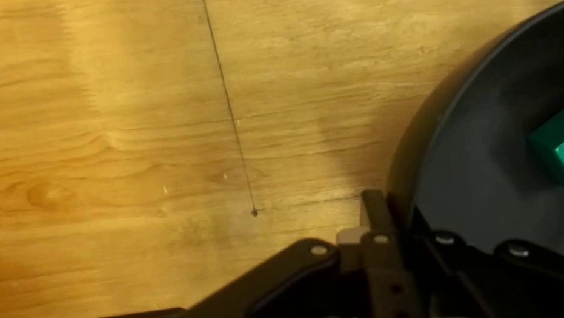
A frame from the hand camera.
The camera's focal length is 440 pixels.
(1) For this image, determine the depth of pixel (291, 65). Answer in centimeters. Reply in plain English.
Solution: 24.4 centimetres.
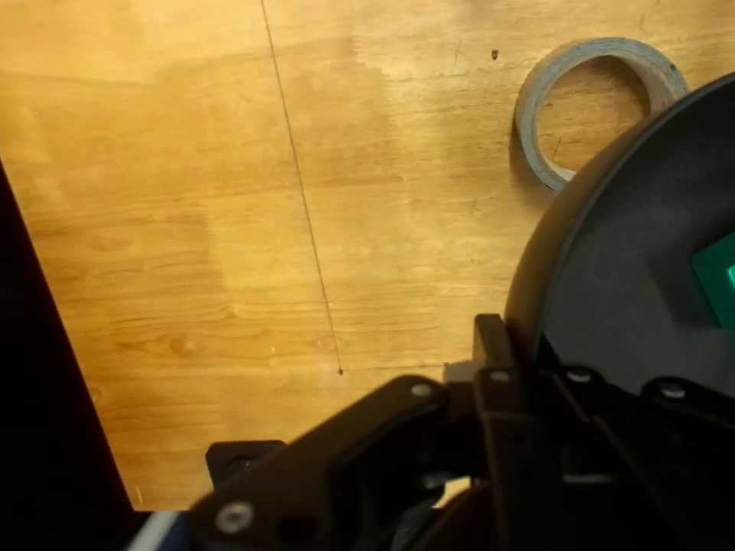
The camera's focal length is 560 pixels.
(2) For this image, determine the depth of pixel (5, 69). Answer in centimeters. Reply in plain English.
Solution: 39.9 centimetres.
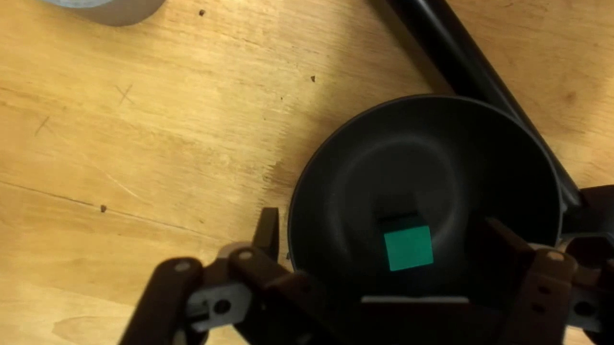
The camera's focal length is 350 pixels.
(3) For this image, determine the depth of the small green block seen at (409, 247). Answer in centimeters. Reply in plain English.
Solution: 25.5 centimetres.
